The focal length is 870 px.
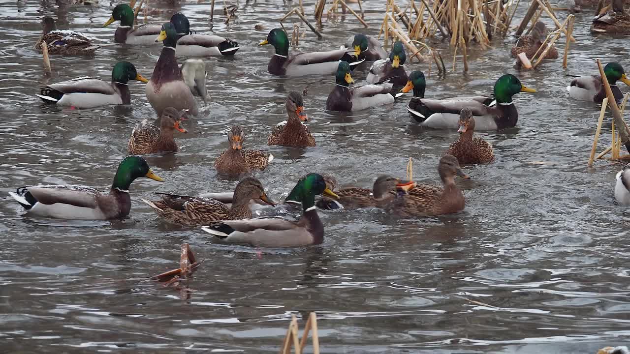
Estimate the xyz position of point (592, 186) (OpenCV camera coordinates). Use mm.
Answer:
(2581, 89, 8094)

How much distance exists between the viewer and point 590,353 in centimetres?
467

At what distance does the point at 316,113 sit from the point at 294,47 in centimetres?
365

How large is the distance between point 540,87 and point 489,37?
9.54ft

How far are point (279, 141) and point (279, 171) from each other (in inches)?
34.4

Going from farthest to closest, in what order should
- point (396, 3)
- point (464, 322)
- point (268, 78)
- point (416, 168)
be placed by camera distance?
point (396, 3), point (268, 78), point (416, 168), point (464, 322)

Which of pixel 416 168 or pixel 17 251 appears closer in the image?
pixel 17 251

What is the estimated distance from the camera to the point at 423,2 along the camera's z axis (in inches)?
538

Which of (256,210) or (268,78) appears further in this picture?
(268,78)

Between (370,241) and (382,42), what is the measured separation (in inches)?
339

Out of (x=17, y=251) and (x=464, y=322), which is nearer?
(x=464, y=322)

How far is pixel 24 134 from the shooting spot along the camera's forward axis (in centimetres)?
985

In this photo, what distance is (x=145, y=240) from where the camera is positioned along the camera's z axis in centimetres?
687

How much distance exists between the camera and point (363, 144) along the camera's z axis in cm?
983

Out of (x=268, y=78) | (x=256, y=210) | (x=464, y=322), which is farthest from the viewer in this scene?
(x=268, y=78)

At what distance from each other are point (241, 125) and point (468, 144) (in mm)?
2916

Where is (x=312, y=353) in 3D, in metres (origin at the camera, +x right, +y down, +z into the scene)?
(-0.01, 0.97, 4.75)

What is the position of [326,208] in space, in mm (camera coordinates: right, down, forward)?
(102, 281, 7715)

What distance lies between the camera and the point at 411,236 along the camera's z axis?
704cm

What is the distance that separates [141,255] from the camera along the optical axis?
6469 millimetres

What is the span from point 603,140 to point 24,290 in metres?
6.67

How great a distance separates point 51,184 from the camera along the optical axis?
8.16m

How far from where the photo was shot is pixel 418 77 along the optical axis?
1117cm
